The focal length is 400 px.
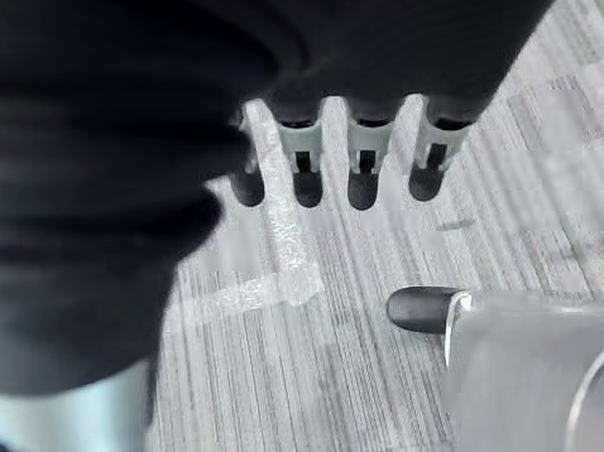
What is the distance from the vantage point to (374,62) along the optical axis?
0.087m

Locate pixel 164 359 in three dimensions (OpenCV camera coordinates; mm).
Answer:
(-242, 235, 718)

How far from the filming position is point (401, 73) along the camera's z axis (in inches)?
3.70

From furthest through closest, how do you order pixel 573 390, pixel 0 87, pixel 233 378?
1. pixel 233 378
2. pixel 573 390
3. pixel 0 87

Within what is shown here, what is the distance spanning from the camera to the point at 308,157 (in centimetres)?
19.2

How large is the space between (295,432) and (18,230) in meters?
0.648

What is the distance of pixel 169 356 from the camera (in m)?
0.716

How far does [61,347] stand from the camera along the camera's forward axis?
63 mm

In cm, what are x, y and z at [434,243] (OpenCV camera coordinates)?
(20.7, 2.7, 62.2)

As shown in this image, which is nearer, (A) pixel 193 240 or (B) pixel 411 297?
(A) pixel 193 240

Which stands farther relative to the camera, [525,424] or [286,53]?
[525,424]

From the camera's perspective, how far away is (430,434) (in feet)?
1.832

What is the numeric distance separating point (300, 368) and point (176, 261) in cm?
60.7

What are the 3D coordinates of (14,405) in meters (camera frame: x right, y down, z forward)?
(-0.045, 0.028, 0.065)

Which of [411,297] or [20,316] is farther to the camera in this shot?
[411,297]

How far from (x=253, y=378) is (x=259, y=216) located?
272 mm

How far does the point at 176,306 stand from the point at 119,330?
706 mm

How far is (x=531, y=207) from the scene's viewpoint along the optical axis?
23.72 inches

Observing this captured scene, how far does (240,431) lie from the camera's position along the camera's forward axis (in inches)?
25.39

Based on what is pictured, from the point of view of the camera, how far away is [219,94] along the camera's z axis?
6.1cm

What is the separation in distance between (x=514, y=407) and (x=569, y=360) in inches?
1.73

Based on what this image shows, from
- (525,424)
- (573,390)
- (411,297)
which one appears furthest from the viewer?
(411,297)

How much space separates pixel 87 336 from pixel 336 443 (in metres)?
0.620
